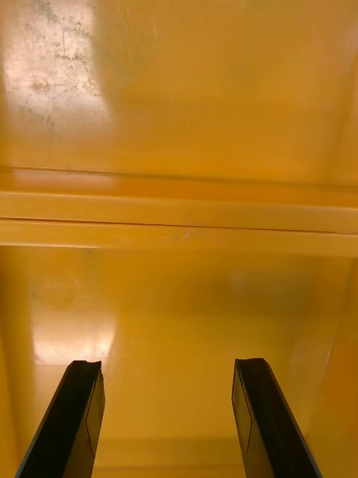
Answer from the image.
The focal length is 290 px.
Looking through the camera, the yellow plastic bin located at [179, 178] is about 0.22 meters away.
